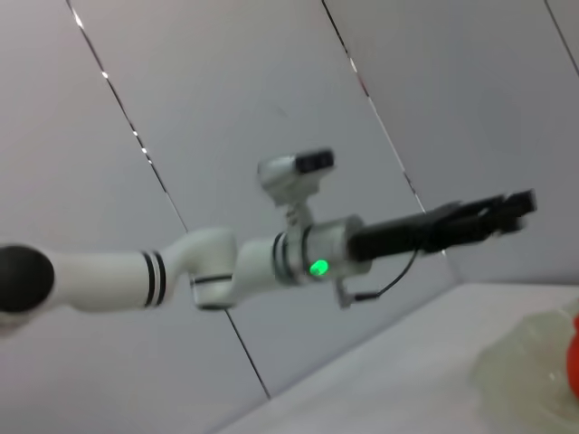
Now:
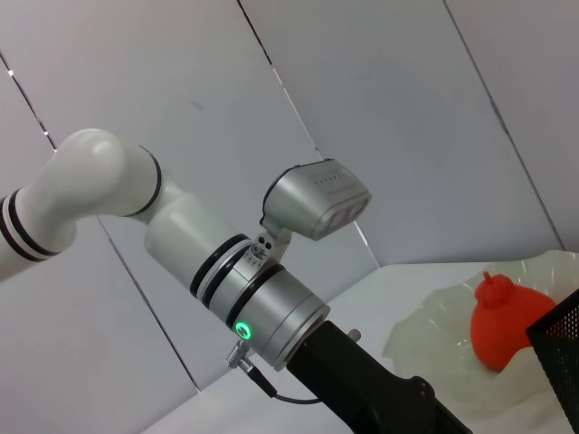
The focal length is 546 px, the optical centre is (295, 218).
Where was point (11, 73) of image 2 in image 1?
[105, 76]
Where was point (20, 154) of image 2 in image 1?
[110, 153]
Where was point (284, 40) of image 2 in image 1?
[371, 46]
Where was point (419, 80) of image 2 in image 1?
[516, 90]
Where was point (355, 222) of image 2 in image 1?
hidden
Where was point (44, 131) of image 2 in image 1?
[134, 131]
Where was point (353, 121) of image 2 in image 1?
[439, 131]
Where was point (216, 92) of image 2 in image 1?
[299, 98]
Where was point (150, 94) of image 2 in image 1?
[235, 99]
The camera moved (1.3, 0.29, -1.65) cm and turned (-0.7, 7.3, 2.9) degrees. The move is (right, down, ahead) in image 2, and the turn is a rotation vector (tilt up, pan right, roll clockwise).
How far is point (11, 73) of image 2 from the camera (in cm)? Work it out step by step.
Same point in image 1: (105, 76)
Lens distortion: small
Corrected for the turn = (105, 76) rotated by (0.7, -7.3, -2.9) degrees = (14, 73)
Parallax in x = 14 - 11 = 3 px, too small to triangulate
Depth by eye ≈ 83.8 cm
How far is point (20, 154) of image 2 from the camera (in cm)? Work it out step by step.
Same point in image 1: (110, 153)
Lens distortion: small
Corrected for the turn = (110, 153) rotated by (0.7, -7.3, -2.9) degrees = (25, 154)
Parallax in x = 25 - 20 = 5 px, too small to triangulate
Depth by eye ≈ 83.4 cm
